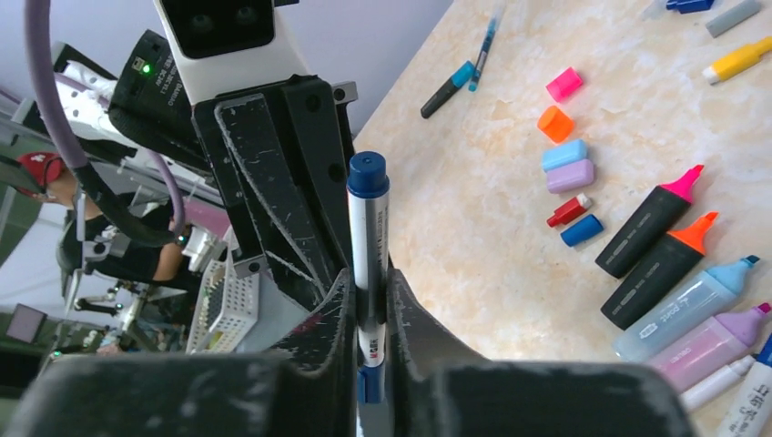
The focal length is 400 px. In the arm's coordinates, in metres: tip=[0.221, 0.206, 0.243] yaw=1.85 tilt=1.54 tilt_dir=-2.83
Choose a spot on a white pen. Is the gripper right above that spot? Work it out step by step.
White pen: at (368, 179)
Spot straight below the gripper: (636, 384)
Gap right in the picture ≈ 0.047 m, ignoring height (the point only appears left of the landing spot because of the viewpoint)
Gap up in the picture ≈ -0.009 m, ignoring height (the point only appears above the landing spot because of the viewpoint)
Picture right, in the arm's axes = (cos(yaw), sin(yaw)) = (cos(1.85), sin(1.85)) = (-0.276, 0.961)
Picture up, in the arm's axes = (-sin(yaw), cos(yaw)) = (-0.961, -0.276)
Move = gap right × picture right + gap up × picture up = 0.047 × (-0.276, 0.961) + (-0.009) × (-0.961, -0.276) = (-0.004, 0.048) m
Target = tip + move = (0.221, 0.206) + (-0.004, 0.048) = (0.217, 0.254) m
Distance to move = √((-0.004)² + 0.048²) = 0.048 m
Lined up (within 0.02 m)? 0.048 ≥ 0.02, so no
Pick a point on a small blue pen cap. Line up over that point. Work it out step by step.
Small blue pen cap: at (588, 227)
Spot straight below the gripper: (636, 384)
Gap right in the picture ≈ 0.013 m, ignoring height (the point only appears left of the landing spot because of the viewpoint)
Gap up in the picture ≈ 0.121 m
Picture right, in the arm's axes = (cos(yaw), sin(yaw)) = (cos(1.85), sin(1.85)) = (-0.276, 0.961)
Picture up, in the arm's axes = (-sin(yaw), cos(yaw)) = (-0.961, -0.276)
Move = gap right × picture right + gap up × picture up = 0.013 × (-0.276, 0.961) + 0.121 × (-0.961, -0.276) = (-0.120, -0.021) m
Target = tip + move = (0.221, 0.206) + (-0.120, -0.021) = (0.101, 0.185) m
Distance to move = √((-0.120)² + (-0.021)²) = 0.122 m
Lined up already (within 0.02 m)? 0.122 ≥ 0.02, so no
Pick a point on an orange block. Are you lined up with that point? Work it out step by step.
Orange block: at (555, 123)
Spot straight below the gripper: (636, 384)
Gap right in the picture ≈ 0.024 m, ignoring height (the point only appears left of the landing spot because of the viewpoint)
Gap up in the picture ≈ 0.236 m
Picture right, in the arm's axes = (cos(yaw), sin(yaw)) = (cos(1.85), sin(1.85)) = (-0.276, 0.961)
Picture up, in the arm's axes = (-sin(yaw), cos(yaw)) = (-0.961, -0.276)
Move = gap right × picture right + gap up × picture up = 0.024 × (-0.276, 0.961) + 0.236 × (-0.961, -0.276) = (-0.233, -0.042) m
Target = tip + move = (0.221, 0.206) + (-0.233, -0.042) = (-0.012, 0.164) m
Distance to move = √((-0.233)² + (-0.042)²) = 0.237 m
Lined up (within 0.02 m)? 0.237 ≥ 0.02, so no
